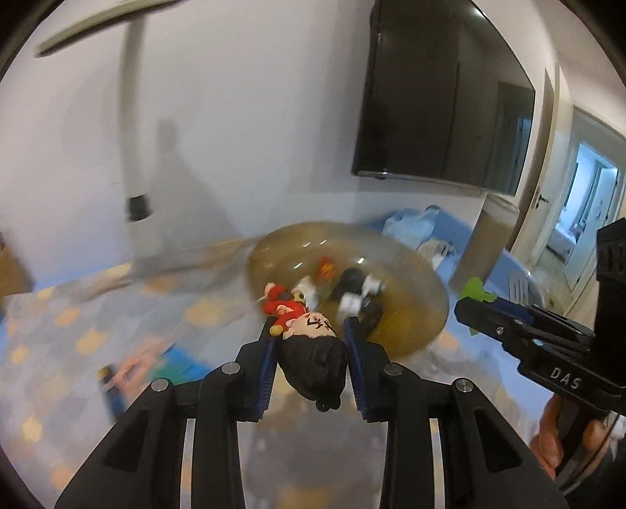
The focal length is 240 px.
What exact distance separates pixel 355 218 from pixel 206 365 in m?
0.455

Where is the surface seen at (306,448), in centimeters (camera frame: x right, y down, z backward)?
(-0.3, 17.8, -17.8)

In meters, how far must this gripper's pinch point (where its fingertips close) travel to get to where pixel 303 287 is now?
0.208

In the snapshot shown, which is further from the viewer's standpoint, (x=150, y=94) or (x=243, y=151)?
(x=243, y=151)

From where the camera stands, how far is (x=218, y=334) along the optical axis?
0.277 metres

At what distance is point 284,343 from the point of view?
102 millimetres

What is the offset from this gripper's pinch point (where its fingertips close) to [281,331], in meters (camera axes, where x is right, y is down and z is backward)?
(-0.013, -0.003, 0.023)

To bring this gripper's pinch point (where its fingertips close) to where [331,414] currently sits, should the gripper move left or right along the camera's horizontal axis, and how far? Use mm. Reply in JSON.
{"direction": "right", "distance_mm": 22}

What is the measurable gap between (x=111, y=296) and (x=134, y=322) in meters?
0.073

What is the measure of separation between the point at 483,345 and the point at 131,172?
633 mm

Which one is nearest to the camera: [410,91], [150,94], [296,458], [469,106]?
[296,458]

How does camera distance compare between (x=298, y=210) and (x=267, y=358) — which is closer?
(x=267, y=358)

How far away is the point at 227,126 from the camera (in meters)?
0.328

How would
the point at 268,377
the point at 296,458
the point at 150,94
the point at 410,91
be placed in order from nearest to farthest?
the point at 268,377, the point at 296,458, the point at 150,94, the point at 410,91

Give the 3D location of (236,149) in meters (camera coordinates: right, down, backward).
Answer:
(-0.122, -0.187, -0.358)

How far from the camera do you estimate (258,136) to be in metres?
0.361

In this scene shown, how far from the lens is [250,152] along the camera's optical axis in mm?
373

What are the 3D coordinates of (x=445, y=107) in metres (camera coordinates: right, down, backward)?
(0.272, -0.309, -0.354)

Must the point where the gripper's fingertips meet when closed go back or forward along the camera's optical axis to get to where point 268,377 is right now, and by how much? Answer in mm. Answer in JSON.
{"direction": "back", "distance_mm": 48}

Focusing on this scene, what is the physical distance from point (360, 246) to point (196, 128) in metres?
0.335

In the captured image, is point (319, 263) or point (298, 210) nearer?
point (319, 263)

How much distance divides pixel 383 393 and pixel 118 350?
1.024 ft

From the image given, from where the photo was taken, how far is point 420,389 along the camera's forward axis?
63 millimetres

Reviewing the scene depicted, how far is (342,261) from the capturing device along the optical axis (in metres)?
0.397

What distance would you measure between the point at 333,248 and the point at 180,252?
0.802ft

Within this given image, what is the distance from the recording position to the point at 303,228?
0.376 meters

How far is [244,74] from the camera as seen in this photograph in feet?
0.934
